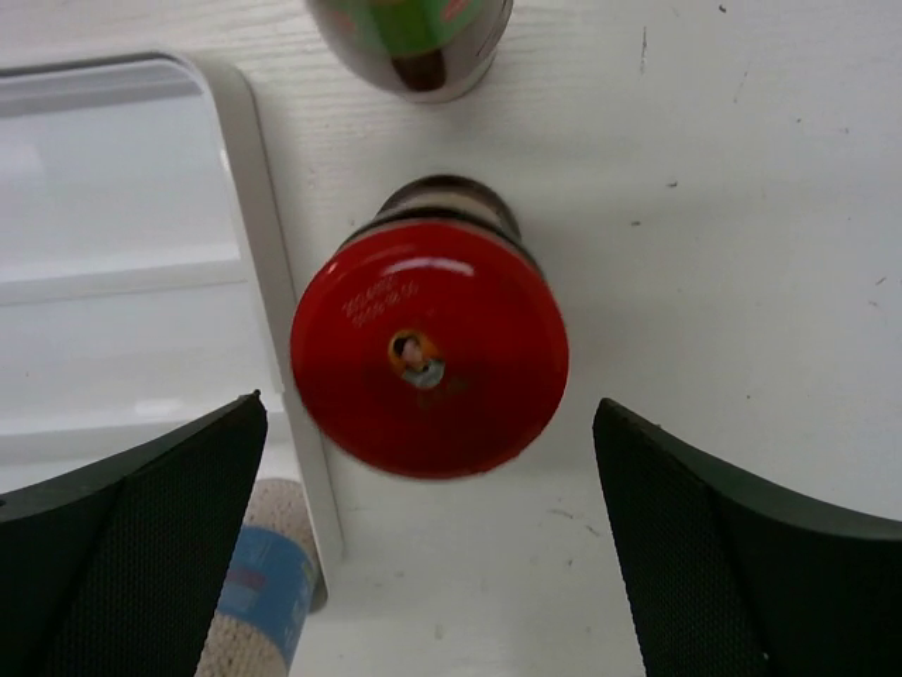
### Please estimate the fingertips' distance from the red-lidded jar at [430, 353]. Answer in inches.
1.0 in

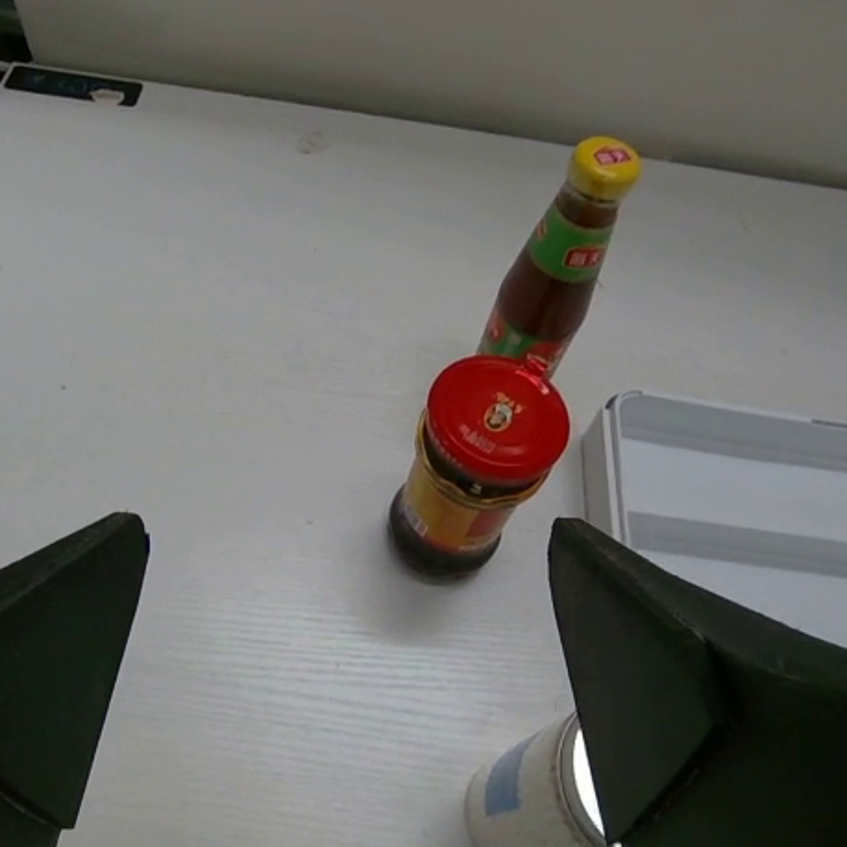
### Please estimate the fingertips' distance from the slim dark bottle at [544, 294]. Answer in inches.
11.3 in

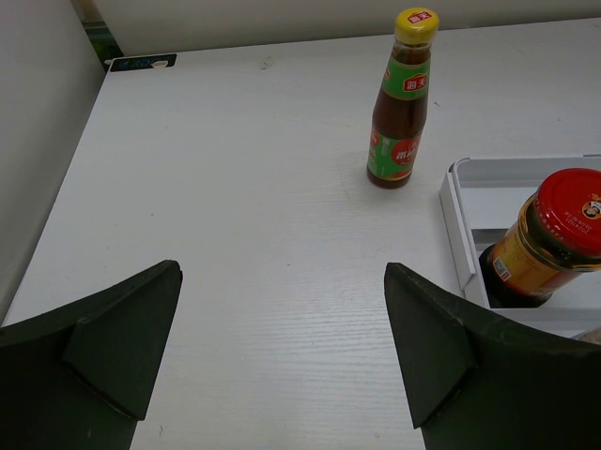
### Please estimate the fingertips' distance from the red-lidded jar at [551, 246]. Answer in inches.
7.9 in

